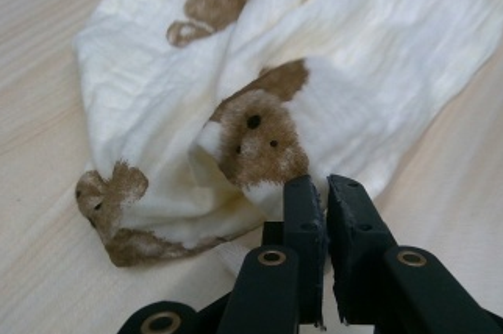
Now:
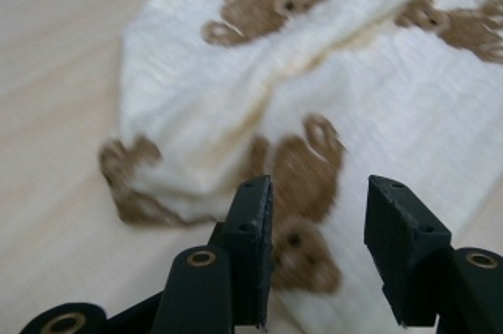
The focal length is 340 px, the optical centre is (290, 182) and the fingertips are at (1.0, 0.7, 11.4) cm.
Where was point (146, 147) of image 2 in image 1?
[128, 175]
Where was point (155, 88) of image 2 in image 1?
[124, 101]
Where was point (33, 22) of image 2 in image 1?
out of view
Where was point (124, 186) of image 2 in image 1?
[111, 226]
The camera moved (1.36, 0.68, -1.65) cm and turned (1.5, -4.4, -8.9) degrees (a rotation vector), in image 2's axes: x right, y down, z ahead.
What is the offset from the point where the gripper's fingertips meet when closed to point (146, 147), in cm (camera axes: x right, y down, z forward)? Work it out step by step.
In image 1: (128, 175)
Lens distortion: small
With the camera's turn undone = (128, 175) rotated by (-1.5, 4.4, 8.9) degrees = (161, 162)
Shift in x = 161 - 146 = 15 px
Pixels from centre = 161 - 290 = -129 px
Depth = (focal length · move right - pixels from centre · move ahead) / shift = (340 · 1.36 - (-129) · (-1.65)) / 15 = (462.4 - 212.85) / 15 = 249.55 / 15 = 16.6 cm
Right of the camera = (x - centre x) · depth / focal length = (146 - 290) · 16.6 / 340 = -7.0 cm
Down from the camera = (y - centre y) · depth / focal length = (147 - 182) · 16.6 / 340 = -1.7 cm
Offset = (right, down, depth) - fingertips = (-7.0, -1.7, 16.6) - (1.0, 0.7, 11.4) = (-8.0, -2.4, 5.2) cm
Between the fingers? no
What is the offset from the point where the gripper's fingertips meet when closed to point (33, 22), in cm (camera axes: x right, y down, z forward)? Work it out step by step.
In image 1: out of view, so can't triangulate
Depth by eye ≈ 18.8 cm
Right of the camera ≈ -14.4 cm
Down from the camera ≈ -9.0 cm
Offset = (right, down, depth) - fingertips = (-14.4, -9.0, 18.8) - (1.0, 0.7, 11.4) = (-15.4, -9.7, 7.4) cm
Between the fingers? no
